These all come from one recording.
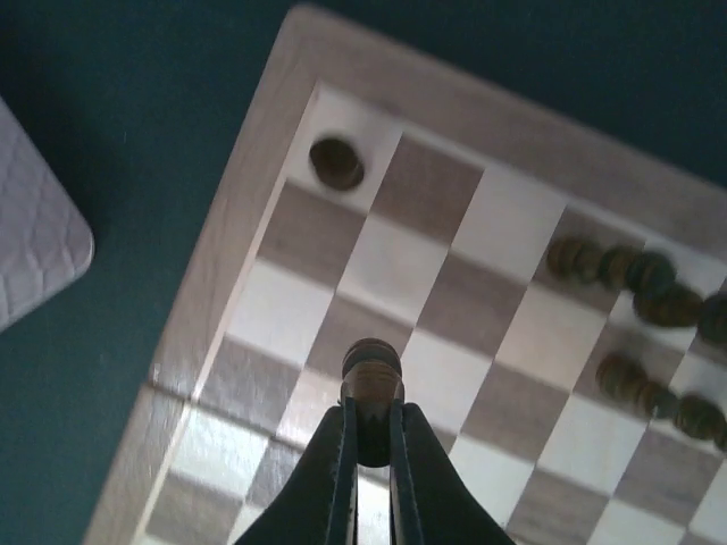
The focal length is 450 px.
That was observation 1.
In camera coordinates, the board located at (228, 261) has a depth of 6.2 in.
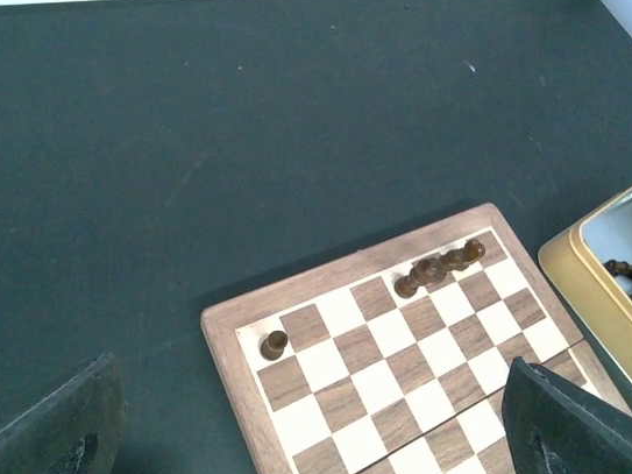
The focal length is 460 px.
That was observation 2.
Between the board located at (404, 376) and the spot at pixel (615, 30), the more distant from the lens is the spot at pixel (615, 30).
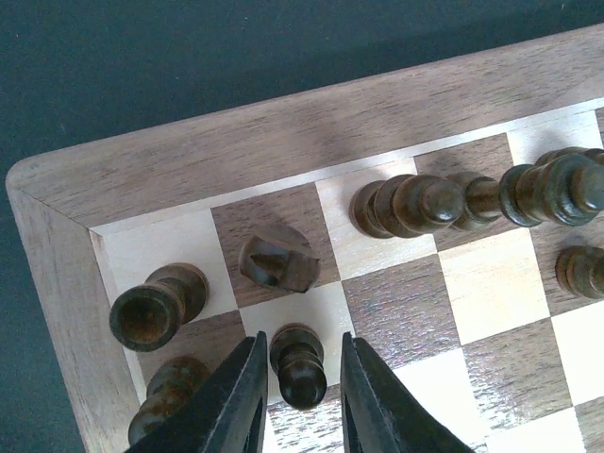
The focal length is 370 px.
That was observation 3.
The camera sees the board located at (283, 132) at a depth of 4.2 in.
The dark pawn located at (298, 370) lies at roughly 3.3 in from the camera.
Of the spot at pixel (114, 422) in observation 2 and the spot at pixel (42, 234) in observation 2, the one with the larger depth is the spot at pixel (42, 234) in observation 2.
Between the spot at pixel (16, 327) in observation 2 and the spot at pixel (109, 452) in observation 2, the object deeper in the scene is the spot at pixel (16, 327) in observation 2.
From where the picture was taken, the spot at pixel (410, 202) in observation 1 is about 6.0 in away.
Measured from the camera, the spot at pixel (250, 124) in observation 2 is 17.3 in away.
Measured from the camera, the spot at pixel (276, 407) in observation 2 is 12.3 in away.
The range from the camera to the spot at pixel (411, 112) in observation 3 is 4.3 in.
